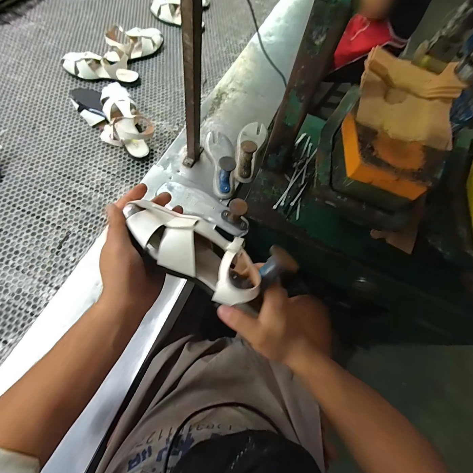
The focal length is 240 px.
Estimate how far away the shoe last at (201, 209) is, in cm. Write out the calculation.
Opposite edges: (158, 189), (248, 228)
Actual size ≈ 25.4 cm
Size in the image = √((248 − 158)² + (228 − 189)²) = 98 px
Depth = focal length × actual size / size in the image = 240 × 25.4 / 98 = 62.2 cm
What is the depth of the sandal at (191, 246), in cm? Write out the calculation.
Opposite edges: (124, 207), (259, 291)
Actual size ≈ 22.6 cm
Size in the image = √((259 − 124)² + (291 − 207)²) = 159 px
Depth = focal length × actual size / size in the image = 240 × 22.6 / 159 = 34.1 cm
